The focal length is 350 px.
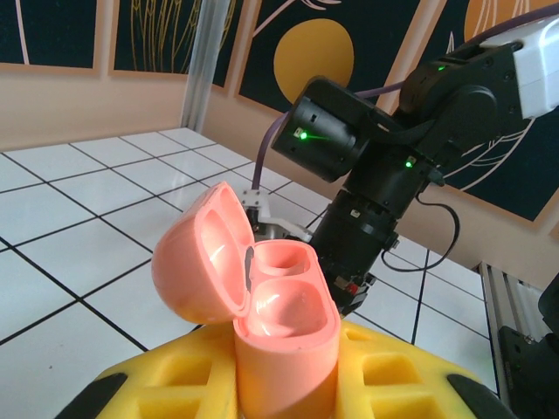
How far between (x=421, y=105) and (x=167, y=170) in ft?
1.514

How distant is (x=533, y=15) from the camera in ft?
0.811

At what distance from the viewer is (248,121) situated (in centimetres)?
82.0

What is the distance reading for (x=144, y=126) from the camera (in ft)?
2.507

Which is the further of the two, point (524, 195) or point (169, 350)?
point (524, 195)

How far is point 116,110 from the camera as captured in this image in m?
0.679

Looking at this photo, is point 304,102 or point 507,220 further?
point 507,220

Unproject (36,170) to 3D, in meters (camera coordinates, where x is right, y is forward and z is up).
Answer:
(-0.335, 0.474, 0.057)

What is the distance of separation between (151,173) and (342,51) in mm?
440

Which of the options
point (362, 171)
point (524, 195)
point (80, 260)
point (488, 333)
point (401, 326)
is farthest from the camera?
point (524, 195)

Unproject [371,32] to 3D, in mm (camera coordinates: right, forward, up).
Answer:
(179, 654, 341)

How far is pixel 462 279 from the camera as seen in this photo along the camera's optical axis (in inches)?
23.14

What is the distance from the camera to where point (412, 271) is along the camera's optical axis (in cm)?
55.8

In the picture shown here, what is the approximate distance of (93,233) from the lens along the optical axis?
40.1 centimetres

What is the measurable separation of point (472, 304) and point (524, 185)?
0.252 metres

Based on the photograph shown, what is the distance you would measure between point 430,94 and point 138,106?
25.46 inches

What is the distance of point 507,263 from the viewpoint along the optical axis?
25.97 inches

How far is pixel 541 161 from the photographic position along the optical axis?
592 mm

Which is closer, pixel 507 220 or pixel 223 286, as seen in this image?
pixel 223 286

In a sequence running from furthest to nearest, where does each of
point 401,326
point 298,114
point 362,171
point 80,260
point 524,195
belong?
1. point 524,195
2. point 401,326
3. point 80,260
4. point 362,171
5. point 298,114

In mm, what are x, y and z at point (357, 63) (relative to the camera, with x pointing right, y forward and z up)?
(158, 680, 293)

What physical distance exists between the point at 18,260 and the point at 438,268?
0.593 meters

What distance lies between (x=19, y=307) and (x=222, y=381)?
31.6cm
